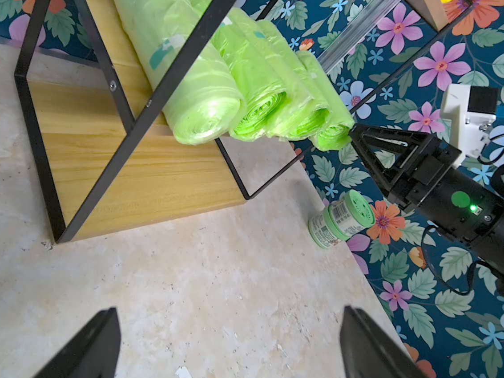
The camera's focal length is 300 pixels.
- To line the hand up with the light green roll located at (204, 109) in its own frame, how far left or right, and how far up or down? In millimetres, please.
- Left by 20 millimetres, up by 26 millimetres
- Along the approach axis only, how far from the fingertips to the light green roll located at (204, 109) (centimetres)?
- 12 centimetres
